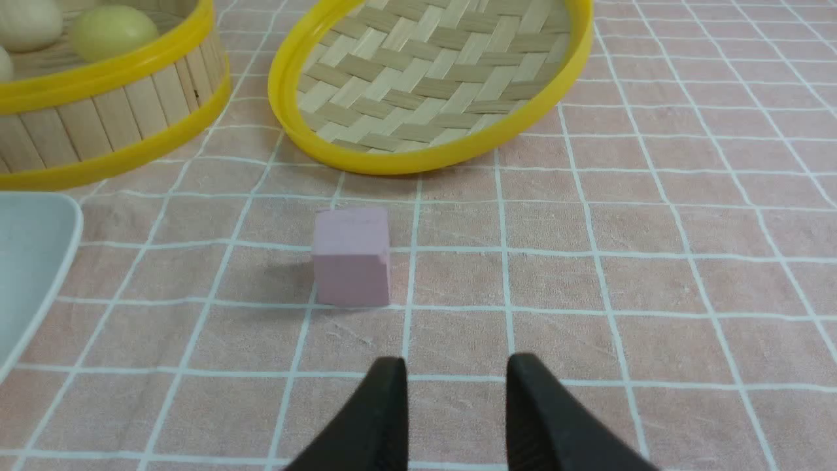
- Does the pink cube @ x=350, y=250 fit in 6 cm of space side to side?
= yes
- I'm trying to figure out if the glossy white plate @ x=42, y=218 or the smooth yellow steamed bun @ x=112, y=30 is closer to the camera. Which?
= glossy white plate
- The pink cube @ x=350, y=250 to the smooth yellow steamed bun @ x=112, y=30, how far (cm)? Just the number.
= 28.1
